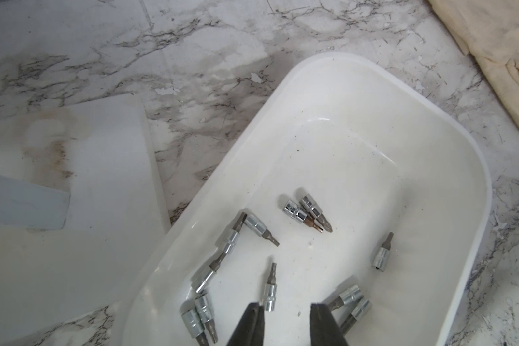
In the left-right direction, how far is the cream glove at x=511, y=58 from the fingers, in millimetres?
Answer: right: 263 mm
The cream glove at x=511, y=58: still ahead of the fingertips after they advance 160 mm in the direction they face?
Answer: yes
